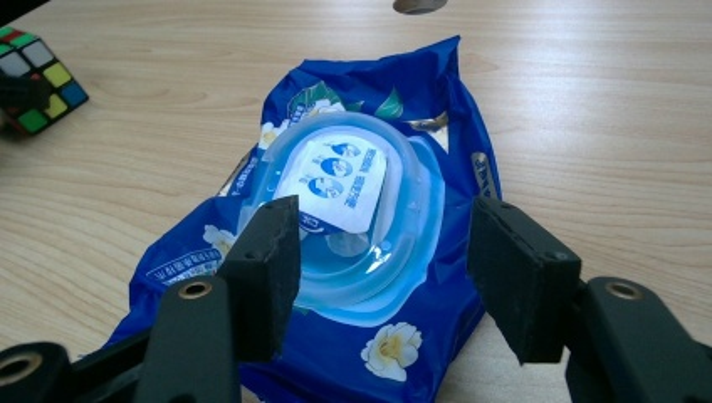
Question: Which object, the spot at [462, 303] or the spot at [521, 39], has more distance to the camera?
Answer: spot at [521, 39]

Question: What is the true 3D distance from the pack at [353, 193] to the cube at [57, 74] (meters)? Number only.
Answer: 0.301

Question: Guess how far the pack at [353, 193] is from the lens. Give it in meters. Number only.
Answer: 0.154

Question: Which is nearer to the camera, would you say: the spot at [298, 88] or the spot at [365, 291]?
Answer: spot at [365, 291]

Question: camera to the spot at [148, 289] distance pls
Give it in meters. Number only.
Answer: 0.110

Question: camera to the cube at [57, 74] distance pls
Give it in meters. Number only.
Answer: 0.299

